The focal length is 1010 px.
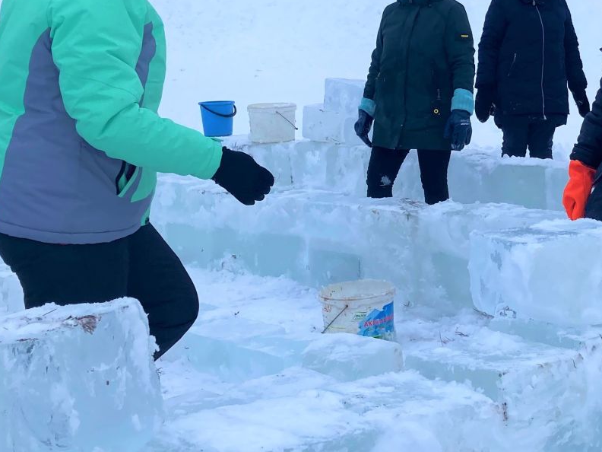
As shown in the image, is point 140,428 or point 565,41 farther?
point 565,41

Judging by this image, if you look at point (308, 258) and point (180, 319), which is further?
point (308, 258)

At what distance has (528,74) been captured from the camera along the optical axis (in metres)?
4.85

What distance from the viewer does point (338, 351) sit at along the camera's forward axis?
7.68 feet

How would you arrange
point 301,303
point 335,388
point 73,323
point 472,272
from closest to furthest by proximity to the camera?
point 73,323 → point 335,388 → point 472,272 → point 301,303

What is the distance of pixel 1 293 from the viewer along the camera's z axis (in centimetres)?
496

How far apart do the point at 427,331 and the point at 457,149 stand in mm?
970

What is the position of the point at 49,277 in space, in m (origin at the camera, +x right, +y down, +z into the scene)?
(-0.53, 0.10, 2.30)

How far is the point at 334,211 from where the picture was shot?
14.8 feet

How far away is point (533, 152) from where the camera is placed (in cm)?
512

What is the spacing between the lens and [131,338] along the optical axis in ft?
5.67

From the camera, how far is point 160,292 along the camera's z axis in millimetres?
2535

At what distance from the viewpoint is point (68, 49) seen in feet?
6.81

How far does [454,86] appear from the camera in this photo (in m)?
4.42

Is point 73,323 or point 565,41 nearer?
point 73,323

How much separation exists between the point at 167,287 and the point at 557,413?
984 millimetres

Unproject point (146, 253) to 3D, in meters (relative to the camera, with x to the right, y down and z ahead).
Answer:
(-0.36, 0.06, 2.52)

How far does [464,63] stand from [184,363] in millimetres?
1729

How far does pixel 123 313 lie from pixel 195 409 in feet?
2.73

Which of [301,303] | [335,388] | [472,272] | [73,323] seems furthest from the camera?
[301,303]

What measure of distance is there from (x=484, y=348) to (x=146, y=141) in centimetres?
84

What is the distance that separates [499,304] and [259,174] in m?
0.64

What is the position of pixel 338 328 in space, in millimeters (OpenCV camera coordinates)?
(143, 371, 3773)
